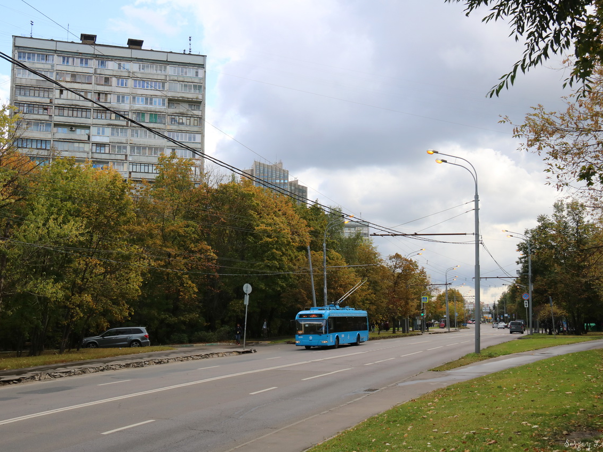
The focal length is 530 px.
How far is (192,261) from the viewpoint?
137 ft

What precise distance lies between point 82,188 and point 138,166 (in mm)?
41630

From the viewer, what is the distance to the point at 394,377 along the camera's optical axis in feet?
61.7

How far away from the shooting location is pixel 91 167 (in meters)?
40.2

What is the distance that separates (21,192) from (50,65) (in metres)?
50.1

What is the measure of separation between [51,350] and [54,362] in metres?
12.6

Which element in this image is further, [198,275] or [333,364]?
[198,275]

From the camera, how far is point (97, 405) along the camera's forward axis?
12.9 metres

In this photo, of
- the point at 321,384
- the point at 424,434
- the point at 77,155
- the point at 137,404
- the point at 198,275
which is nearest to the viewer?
the point at 424,434

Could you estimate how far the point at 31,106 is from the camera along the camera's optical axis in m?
70.5

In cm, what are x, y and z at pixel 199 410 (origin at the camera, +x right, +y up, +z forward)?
(-238, -428, 1230)

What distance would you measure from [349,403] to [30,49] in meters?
73.7

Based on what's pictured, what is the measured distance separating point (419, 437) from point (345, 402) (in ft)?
19.1

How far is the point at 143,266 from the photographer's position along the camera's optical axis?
31.4m

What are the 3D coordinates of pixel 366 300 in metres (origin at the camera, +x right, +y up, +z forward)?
(6.62, -7.65, 54.99)

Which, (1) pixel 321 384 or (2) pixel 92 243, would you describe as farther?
(2) pixel 92 243

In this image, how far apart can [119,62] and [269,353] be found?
188ft

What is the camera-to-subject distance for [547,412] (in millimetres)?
8903

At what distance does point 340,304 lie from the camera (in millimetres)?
48912

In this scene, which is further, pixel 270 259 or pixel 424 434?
pixel 270 259

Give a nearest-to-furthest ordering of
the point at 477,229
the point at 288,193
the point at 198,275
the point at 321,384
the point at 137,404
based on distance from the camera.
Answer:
the point at 137,404 < the point at 321,384 < the point at 288,193 < the point at 477,229 < the point at 198,275

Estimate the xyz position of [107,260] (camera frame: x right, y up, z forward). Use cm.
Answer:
(-1129, -203, 3071)

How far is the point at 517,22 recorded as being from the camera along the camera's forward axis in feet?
26.4
